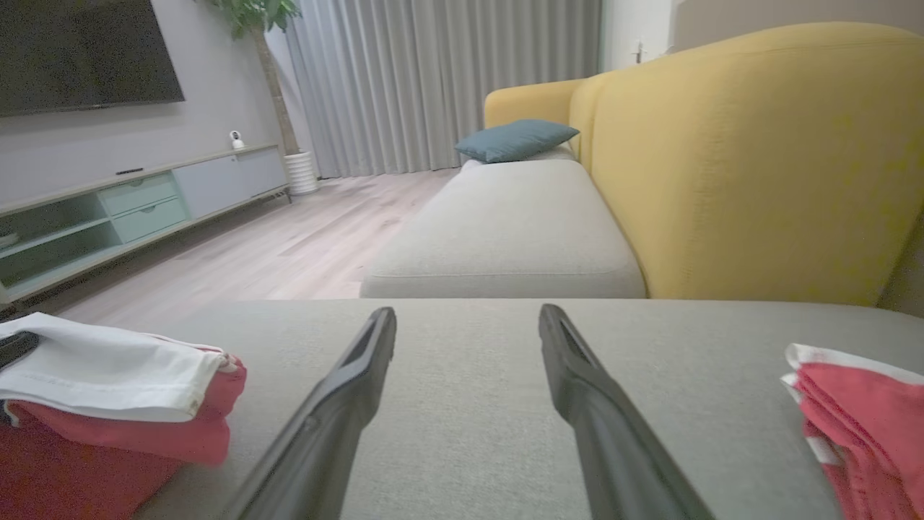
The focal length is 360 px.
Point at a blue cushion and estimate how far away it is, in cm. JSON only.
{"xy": [505, 143], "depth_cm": 163.8}
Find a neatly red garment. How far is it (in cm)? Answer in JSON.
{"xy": [861, 399], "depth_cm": 22.0}
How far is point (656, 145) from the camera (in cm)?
63.3
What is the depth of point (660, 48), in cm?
155.3
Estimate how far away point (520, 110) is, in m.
2.634
